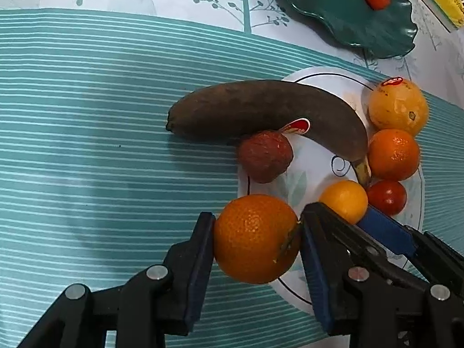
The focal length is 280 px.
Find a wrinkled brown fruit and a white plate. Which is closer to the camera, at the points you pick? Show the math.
Wrinkled brown fruit: pixel (265, 155), depth ~ 14.8 cm
White plate: pixel (318, 79), depth ~ 21.5 cm
Compare the depths: 14.8 < 21.5
Answer: wrinkled brown fruit
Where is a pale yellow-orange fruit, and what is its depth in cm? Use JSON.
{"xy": [397, 107], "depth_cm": 19.3}
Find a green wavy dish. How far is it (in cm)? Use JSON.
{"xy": [345, 25], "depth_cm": 24.0}
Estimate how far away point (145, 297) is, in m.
0.066
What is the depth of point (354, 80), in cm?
23.5
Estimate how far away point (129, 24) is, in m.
0.158
